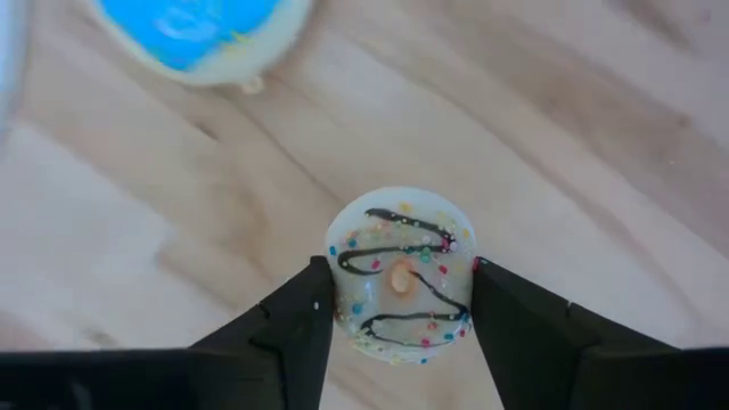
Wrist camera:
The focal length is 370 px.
(1) Find the distance between the blue-iced donut at (x=195, y=33) and the camera. I need it in cm.
Solution: 12.1 centimetres
(2) Could you tell me how far apart the small white donut at (x=401, y=279) and the blue-iced donut at (x=195, y=33) really are (cm)?
Solution: 10.3 centimetres
(3) How far apart are pixel (x=124, y=73) and pixel (x=611, y=380) in real space, point to point (cm)?
Solution: 19.0 centimetres
